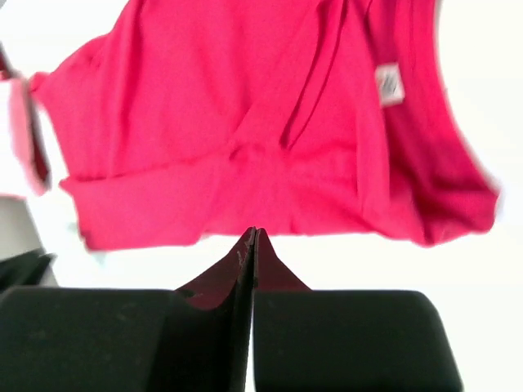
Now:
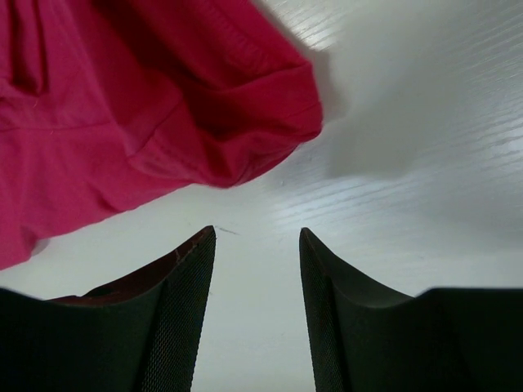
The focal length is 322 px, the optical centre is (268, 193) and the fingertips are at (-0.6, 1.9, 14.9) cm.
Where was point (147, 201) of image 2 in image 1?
[326, 234]
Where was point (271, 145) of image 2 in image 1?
[458, 230]
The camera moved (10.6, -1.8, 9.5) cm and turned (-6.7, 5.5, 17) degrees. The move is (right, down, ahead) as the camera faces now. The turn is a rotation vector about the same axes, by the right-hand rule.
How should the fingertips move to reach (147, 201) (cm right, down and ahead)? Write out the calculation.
Same point in image 1: (326, 234)
Lens distortion: small
Without the rotation = (326, 234) rotated by (6.7, -5.5, -17) degrees = (298, 182)
Shift in x = 298 - 147 = 151 px
Pixels from centre = 298 - 268 = 30 px
Depth = (focal length · move right - pixels from centre · move ahead) / shift = (322 · 10.6 - 30 · 9.5) / 151 = (3413.2 - 285) / 151 = 3128.2 / 151 = 20.7 cm
Right of the camera = (x - centre x) · depth / focal length = (147 - 268) · 20.7 / 322 = -7.8 cm
Down from the camera = (y - centre y) · depth / focal length = (201 - 193) · 20.7 / 322 = 0.5 cm
From the fingertips = (right, down, depth) - fingertips = (-7.8, 0.5, 20.7) - (-0.6, 1.9, 14.9) = (-7.2, -1.4, 5.8) cm
Between the fingers? no
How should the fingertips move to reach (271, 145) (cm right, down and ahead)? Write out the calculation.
Same point in image 1: (458, 230)
Lens distortion: small
Without the rotation = (458, 230) rotated by (6.7, -5.5, -17) degrees = (416, 142)
Shift in x = 416 - 271 = 145 px
Pixels from centre = 416 - 268 = 148 px
Depth = (focal length · move right - pixels from centre · move ahead) / shift = (322 · 10.6 - 148 · 9.5) / 145 = (3413.2 - 1406) / 145 = 2007.2 / 145 = 13.8 cm
Right of the camera = (x - centre x) · depth / focal length = (271 - 268) · 13.8 / 322 = 0.1 cm
Down from the camera = (y - centre y) · depth / focal length = (145 - 193) · 13.8 / 322 = -2.1 cm
From the fingertips = (right, down, depth) - fingertips = (0.1, -2.1, 13.8) - (-0.6, 1.9, 14.9) = (0.7, -4.0, -1.1) cm
Between the fingers? no
